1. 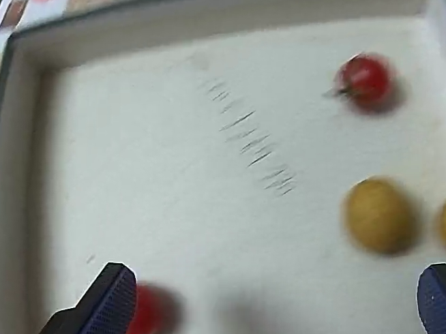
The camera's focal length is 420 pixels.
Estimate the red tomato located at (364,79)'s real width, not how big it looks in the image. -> about 2.2 centimeters
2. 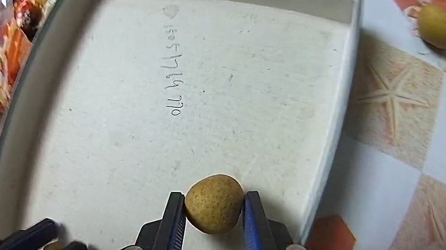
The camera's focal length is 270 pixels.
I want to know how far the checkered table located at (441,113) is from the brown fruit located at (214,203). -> about 13.4 centimeters
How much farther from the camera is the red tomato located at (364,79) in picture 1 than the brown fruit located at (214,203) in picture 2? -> 5.6 centimeters
